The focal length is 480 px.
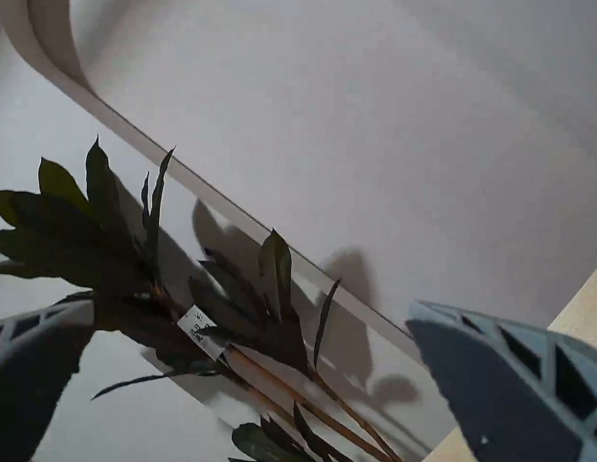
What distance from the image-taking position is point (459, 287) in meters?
1.496

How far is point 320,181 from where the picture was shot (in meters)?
1.451

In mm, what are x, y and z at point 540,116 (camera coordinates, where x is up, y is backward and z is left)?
(332, -1381, -727)

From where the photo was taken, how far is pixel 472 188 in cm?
143.4

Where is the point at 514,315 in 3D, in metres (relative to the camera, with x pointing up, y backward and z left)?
(-0.272, -1.507, -0.680)

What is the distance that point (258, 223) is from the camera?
146.3cm

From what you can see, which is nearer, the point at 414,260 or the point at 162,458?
the point at 414,260

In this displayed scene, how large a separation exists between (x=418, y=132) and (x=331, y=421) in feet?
2.750

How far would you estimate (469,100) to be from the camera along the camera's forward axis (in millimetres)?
1381

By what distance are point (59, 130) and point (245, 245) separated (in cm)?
62.7

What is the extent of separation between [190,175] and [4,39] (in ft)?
2.249

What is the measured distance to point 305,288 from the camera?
4.304ft

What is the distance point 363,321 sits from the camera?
132.9 centimetres

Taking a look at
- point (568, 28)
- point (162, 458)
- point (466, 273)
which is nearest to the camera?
point (568, 28)

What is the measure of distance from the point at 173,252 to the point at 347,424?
2.298 feet

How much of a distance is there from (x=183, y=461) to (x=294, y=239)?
0.889 metres

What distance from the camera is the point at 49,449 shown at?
167.9cm

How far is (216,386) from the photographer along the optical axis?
4.596 feet

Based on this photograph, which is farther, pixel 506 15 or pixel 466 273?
pixel 466 273

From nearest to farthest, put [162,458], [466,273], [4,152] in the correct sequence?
[4,152], [466,273], [162,458]

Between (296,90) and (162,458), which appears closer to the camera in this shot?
(296,90)

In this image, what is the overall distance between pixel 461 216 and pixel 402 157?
0.254 m

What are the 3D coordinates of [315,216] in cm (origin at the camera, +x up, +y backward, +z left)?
(4.2, -147.3, -5.7)
